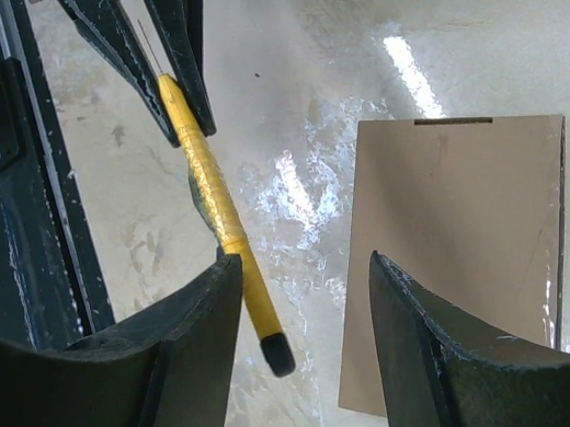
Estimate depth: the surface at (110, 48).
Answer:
Around 164 mm.
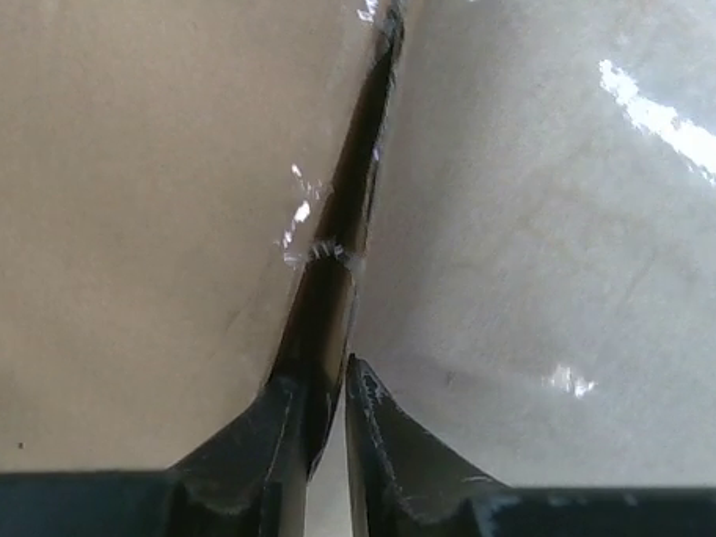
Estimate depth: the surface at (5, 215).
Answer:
Around 163 mm.
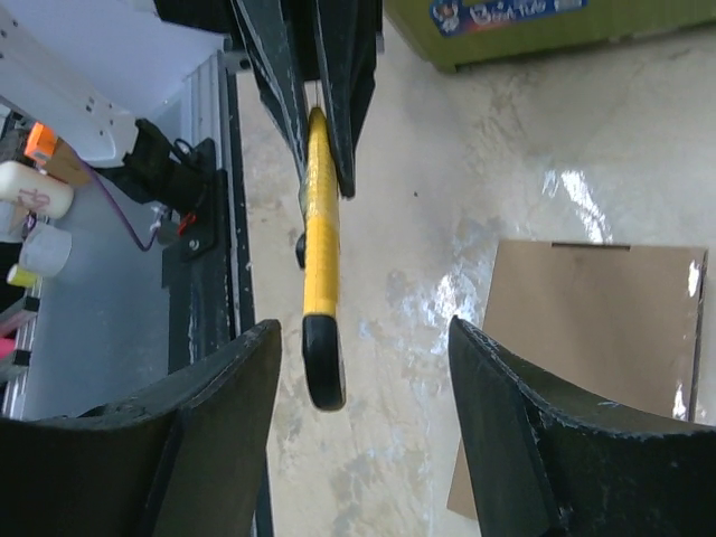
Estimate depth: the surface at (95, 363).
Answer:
Around 670 mm.
